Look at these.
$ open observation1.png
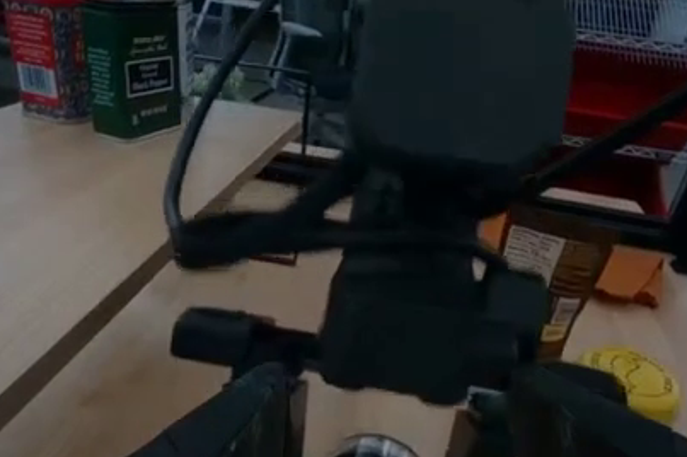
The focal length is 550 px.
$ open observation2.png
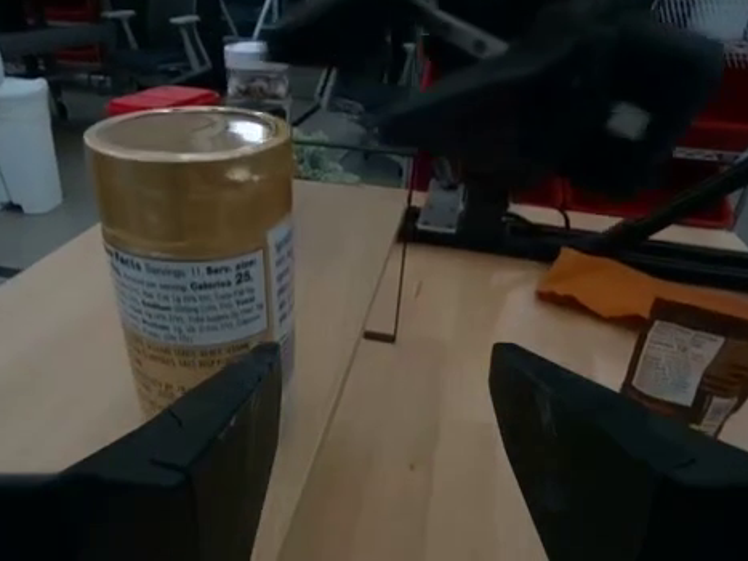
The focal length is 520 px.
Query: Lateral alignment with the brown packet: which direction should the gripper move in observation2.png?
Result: right
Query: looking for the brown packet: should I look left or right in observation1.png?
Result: right
